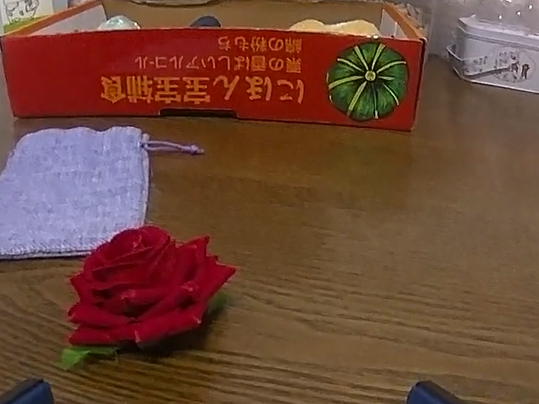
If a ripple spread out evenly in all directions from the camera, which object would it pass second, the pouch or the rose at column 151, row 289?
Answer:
the pouch
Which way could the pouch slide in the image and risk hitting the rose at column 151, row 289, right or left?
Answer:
right
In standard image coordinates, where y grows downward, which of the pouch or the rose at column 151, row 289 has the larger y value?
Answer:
the rose
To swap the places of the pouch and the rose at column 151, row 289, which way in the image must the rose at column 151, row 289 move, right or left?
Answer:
left
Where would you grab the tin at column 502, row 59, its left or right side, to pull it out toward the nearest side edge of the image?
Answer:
right
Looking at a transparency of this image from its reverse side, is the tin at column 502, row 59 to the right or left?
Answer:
left
